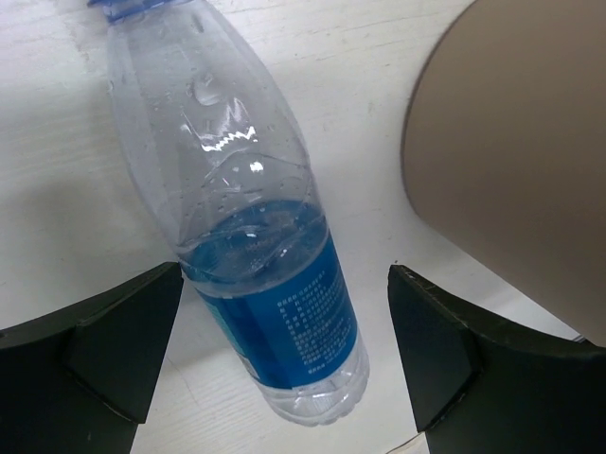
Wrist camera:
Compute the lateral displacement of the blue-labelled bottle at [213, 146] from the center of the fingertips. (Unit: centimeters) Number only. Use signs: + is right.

-2.4

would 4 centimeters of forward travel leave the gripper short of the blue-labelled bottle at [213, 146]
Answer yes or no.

No

